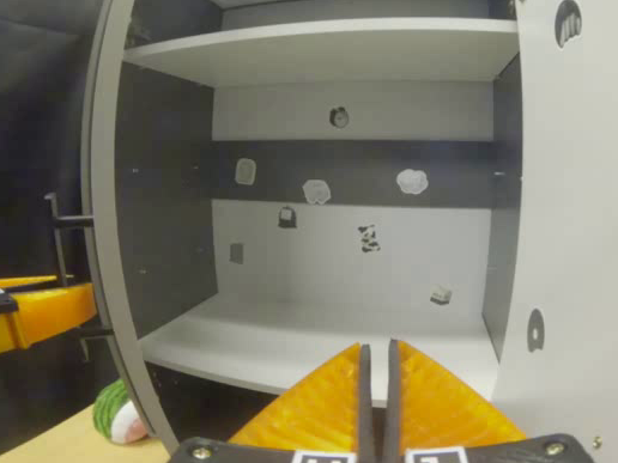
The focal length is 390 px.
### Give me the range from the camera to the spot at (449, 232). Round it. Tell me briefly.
I'd estimate 62 centimeters.

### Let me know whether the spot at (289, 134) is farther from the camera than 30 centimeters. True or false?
true

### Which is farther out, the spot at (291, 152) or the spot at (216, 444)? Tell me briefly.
Farther: the spot at (291, 152)

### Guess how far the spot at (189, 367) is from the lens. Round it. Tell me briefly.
47 centimeters from the camera.

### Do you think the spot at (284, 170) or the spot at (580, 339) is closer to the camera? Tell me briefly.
Looks like the spot at (580, 339).

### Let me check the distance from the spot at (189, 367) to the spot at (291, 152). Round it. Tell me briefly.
Roughly 43 centimeters.

